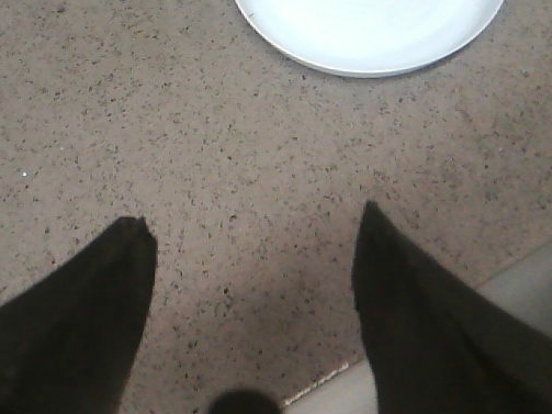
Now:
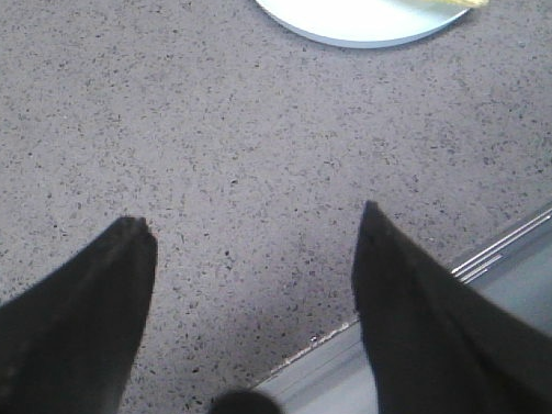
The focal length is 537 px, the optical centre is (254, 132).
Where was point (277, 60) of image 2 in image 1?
[276, 89]
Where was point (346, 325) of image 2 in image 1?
[346, 365]
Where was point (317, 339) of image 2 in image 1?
[317, 380]
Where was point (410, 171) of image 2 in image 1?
[412, 207]
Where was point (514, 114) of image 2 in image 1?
[517, 147]
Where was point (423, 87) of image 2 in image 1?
[424, 118]
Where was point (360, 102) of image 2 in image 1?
[361, 134]
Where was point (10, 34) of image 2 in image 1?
[5, 60]
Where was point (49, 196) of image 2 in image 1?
[47, 232]
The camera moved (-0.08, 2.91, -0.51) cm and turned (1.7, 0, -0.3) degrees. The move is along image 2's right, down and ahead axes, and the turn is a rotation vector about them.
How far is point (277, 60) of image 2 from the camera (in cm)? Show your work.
Match in image 1: (276, 89)
Lens distortion: small
Corrected for the turn = (276, 89) rotated by (-1.7, 0, 0.3) degrees = (276, 105)
Disparity in y = 105 − 60 = 45 px
Pixels from centre = 105 − 132 = -27 px
Depth = (focal length × move down − pixels from centre × move ahead) ÷ disparity = (537 × 2.91 − (-27) × (-0.51)) ÷ 45 = (1562.67 − 13.77) ÷ 45 = 1548.9 ÷ 45 = 34.4 cm
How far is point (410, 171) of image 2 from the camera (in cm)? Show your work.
Match in image 1: (412, 207)
Lens distortion: small
Corrected for the turn = (412, 207) rotated by (-1.7, 0, 0.3) degrees = (412, 224)
Disparity in y = 224 − 171 = 53 px
Pixels from centre = 224 − 132 = 92 px
Depth = (focal length × move down − pixels from centre × move ahead) ÷ disparity = (537 × 2.91 − 92 × (-0.51)) ÷ 53 = (1562.67 − (-46.92)) ÷ 53 = 1609.59 ÷ 53 = 30.4 cm
